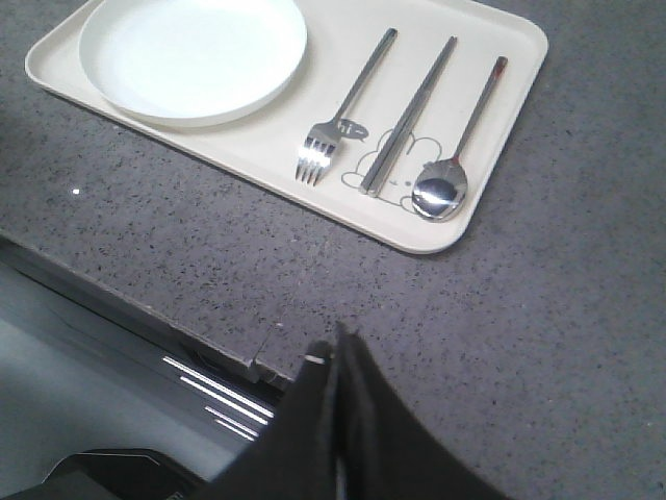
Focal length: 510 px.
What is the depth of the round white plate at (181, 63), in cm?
40.5
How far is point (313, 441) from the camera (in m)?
0.07
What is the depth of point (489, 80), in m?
0.43
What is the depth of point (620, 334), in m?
0.32
